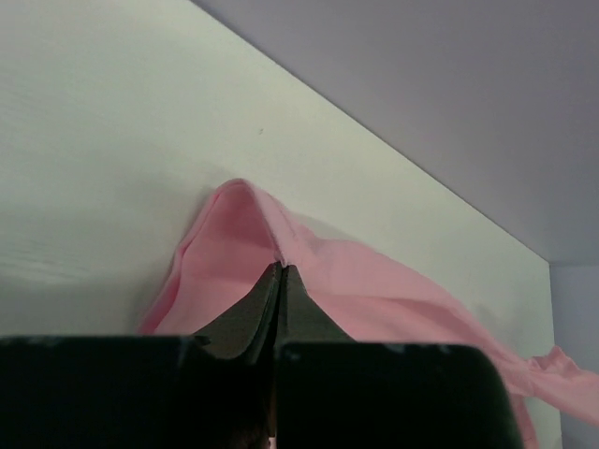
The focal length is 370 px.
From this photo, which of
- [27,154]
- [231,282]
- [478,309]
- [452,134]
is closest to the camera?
[27,154]

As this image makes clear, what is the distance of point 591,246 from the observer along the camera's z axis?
604mm

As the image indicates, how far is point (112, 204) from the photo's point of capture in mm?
167

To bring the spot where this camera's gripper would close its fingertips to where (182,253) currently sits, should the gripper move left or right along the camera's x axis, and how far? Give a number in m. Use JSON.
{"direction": "left", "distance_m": 0.053}

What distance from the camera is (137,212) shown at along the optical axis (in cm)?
17.5

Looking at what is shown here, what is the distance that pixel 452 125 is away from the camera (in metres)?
0.294

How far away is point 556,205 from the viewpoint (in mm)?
439

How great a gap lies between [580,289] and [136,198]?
35.91 inches

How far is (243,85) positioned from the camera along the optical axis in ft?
0.754

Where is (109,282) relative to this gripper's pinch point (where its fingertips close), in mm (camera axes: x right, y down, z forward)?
(-79, 7, 13)

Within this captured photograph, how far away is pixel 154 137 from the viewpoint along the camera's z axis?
0.185m

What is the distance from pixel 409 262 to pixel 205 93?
0.792ft

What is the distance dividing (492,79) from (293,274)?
0.197 metres

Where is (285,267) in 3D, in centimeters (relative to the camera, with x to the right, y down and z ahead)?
(-0.4, 1.4, 13.8)

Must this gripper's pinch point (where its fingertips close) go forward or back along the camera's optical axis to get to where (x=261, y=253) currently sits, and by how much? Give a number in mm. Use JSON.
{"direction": "forward", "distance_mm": 54}

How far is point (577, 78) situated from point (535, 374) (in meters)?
0.325

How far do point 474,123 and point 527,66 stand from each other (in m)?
0.071

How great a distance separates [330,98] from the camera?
0.285 meters

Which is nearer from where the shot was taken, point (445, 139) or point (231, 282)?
point (231, 282)

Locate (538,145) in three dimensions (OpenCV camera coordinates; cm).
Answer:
(20.2, -7.0, 30.5)

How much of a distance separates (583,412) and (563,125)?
0.318m

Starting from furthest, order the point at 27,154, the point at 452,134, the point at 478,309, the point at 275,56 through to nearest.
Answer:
the point at 478,309 → the point at 452,134 → the point at 275,56 → the point at 27,154

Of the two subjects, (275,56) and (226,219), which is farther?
(275,56)

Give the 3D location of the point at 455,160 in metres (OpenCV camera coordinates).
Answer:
(0.154, -0.067, 0.357)

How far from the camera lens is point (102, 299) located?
0.160 m

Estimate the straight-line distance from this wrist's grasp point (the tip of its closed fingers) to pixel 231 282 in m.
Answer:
0.060

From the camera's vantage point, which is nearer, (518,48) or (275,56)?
(518,48)
